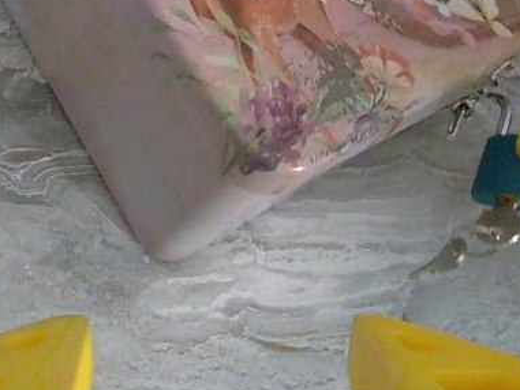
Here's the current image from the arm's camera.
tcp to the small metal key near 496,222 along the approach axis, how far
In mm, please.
Estimated 80 mm.
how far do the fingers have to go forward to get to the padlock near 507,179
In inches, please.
3.3 in or so.
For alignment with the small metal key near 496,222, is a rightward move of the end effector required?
yep
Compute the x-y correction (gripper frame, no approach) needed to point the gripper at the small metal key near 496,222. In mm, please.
The gripper should go 91 mm right and 28 mm down.
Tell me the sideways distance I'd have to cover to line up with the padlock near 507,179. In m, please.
It's 0.094 m right.
